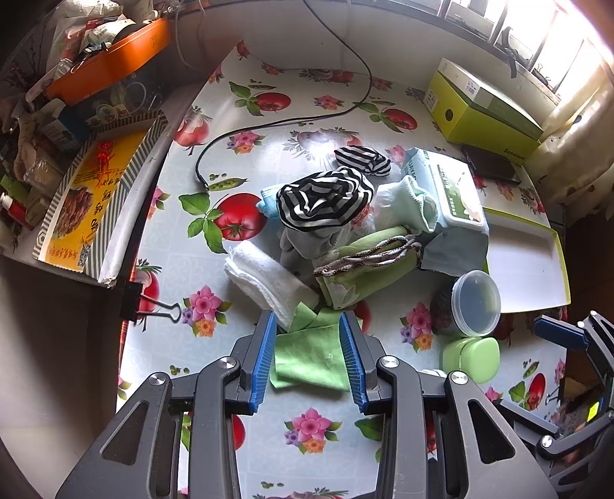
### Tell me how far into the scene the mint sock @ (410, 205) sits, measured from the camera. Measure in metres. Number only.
0.211

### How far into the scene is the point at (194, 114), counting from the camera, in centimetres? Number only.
29.7

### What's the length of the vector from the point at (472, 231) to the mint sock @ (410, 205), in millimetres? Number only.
89

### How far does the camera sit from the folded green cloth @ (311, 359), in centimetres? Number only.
22.1

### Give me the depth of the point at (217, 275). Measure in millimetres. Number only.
254

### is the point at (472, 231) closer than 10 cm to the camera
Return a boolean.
False

